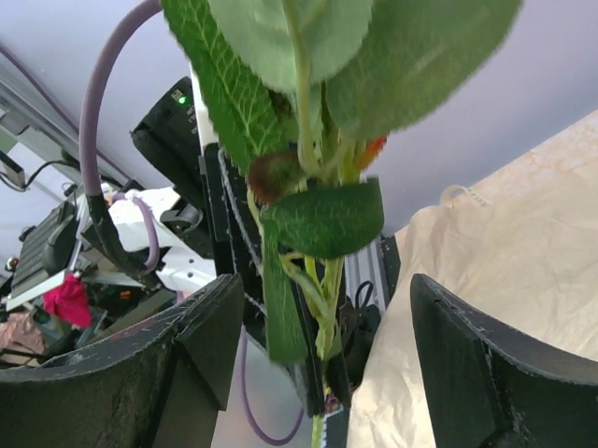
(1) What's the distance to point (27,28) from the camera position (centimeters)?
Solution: 63.2 cm
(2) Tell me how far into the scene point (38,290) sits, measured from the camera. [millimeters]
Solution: 751 mm
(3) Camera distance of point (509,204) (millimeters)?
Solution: 571 mm
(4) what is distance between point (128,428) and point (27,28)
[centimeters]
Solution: 74.8 cm
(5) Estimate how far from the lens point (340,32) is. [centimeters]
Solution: 7.0 cm
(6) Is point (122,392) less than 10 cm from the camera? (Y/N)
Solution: Y
